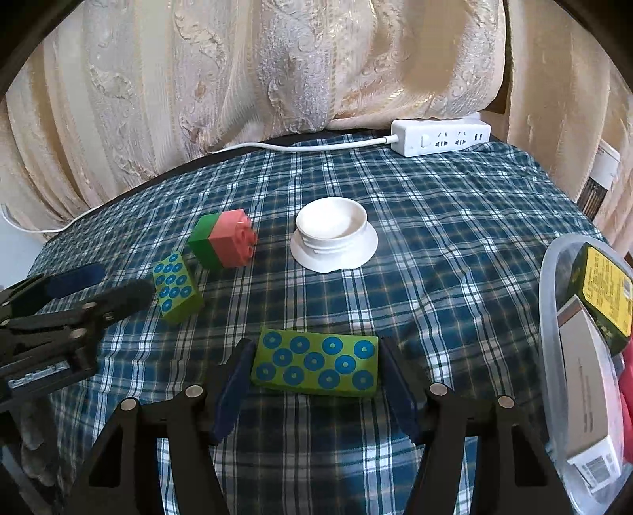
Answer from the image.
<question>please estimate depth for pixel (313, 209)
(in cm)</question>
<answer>I'd estimate 17.4 cm.</answer>
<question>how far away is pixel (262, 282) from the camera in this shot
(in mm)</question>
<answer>Roughly 164 mm.</answer>
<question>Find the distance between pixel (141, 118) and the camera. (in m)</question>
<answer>I'd estimate 0.259 m.</answer>
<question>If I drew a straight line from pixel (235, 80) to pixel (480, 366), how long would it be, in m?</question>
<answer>I get 0.394 m.</answer>
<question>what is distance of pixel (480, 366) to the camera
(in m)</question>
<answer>Around 0.106 m.</answer>
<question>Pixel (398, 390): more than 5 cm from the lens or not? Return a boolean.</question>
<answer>True</answer>
